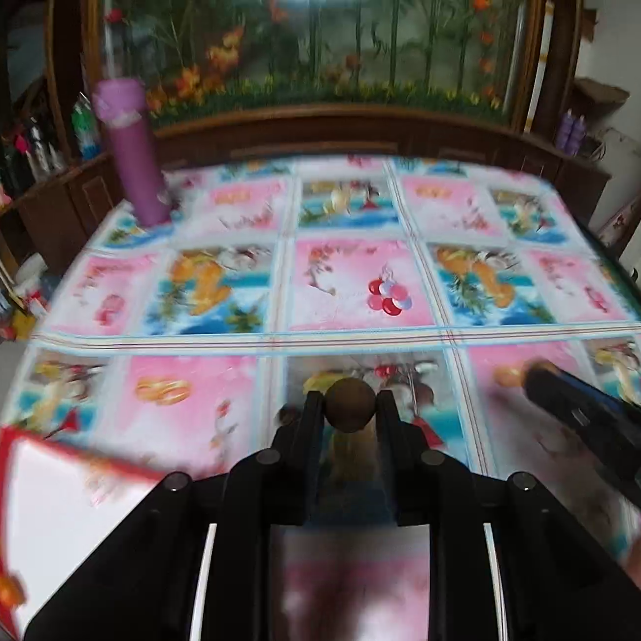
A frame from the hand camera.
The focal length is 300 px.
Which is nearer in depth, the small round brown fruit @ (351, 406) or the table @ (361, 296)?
The small round brown fruit
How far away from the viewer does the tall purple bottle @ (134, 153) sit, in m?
Approximately 0.263 meters
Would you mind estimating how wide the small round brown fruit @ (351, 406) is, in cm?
Approximately 1.9 centimeters
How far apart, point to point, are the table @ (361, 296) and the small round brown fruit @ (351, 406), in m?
Approximately 0.171 meters
